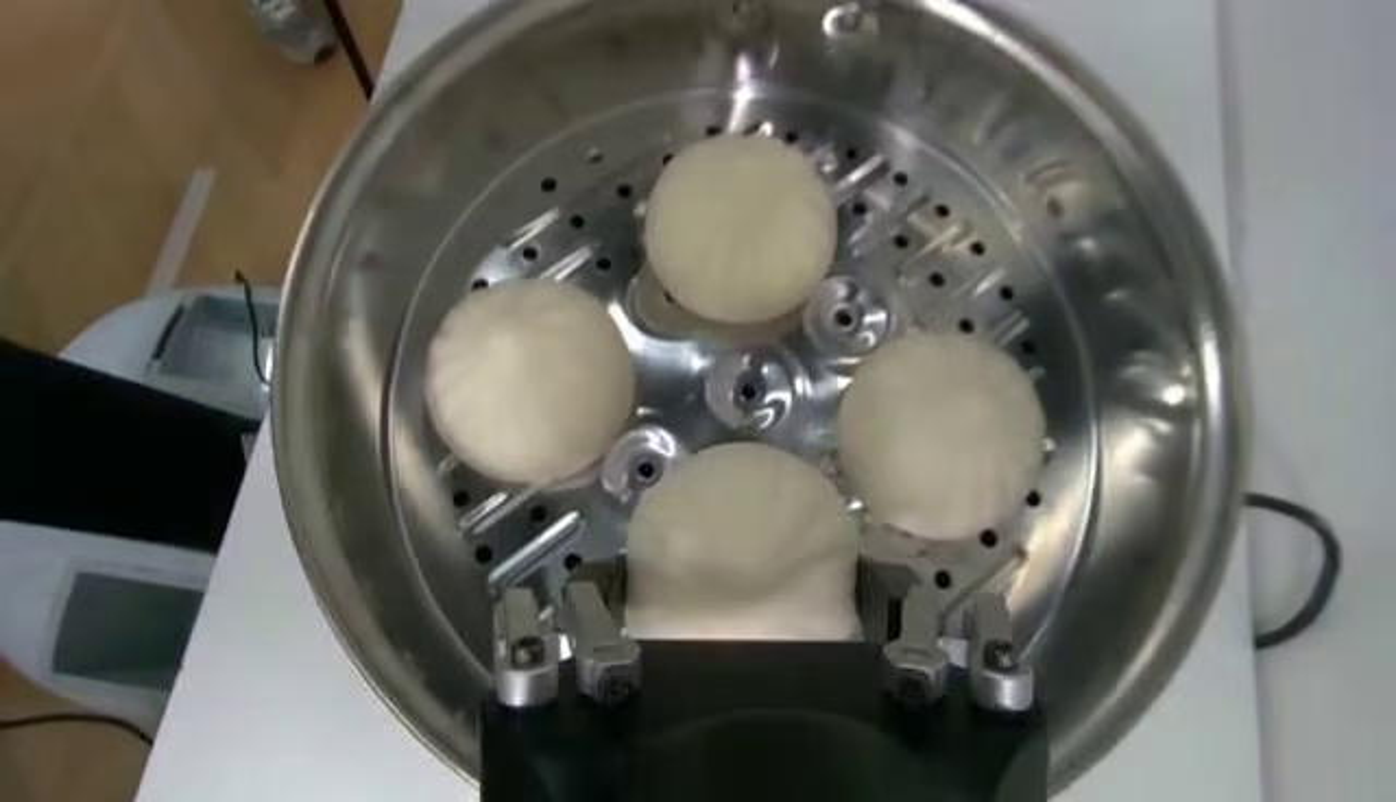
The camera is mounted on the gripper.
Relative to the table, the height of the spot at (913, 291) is 0.145 meters.
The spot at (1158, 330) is 0.198 meters above the table.
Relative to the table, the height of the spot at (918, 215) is 0.148 meters.
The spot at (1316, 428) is 0.000 meters above the table.
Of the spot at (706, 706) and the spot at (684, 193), the spot at (684, 193) is lower.
